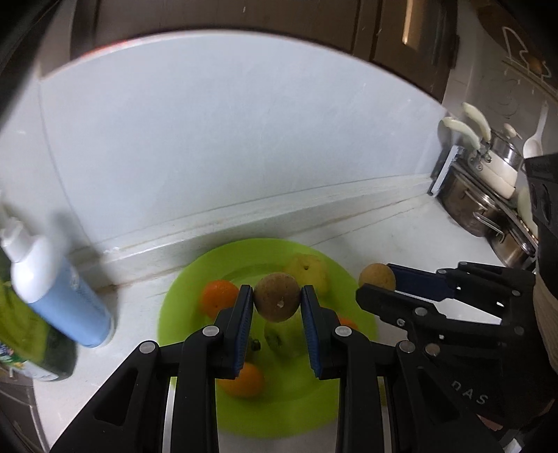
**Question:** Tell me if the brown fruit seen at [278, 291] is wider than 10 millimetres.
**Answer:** yes

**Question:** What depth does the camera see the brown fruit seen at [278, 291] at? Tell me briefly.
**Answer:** Roughly 109 millimetres from the viewpoint.

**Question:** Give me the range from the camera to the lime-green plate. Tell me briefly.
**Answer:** 145 millimetres, roughly.

